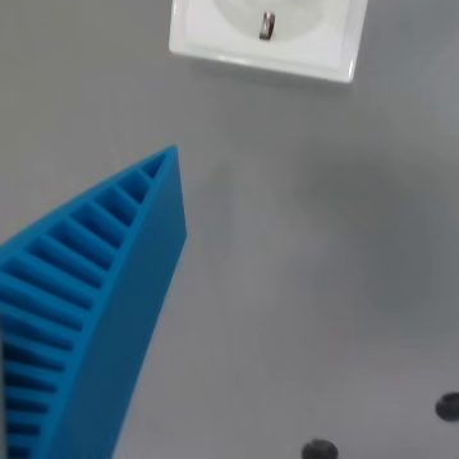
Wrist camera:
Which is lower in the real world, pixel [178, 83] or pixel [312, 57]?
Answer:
Pixel [178, 83]
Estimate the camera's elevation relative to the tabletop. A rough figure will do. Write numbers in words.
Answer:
Twenty-nine centimetres
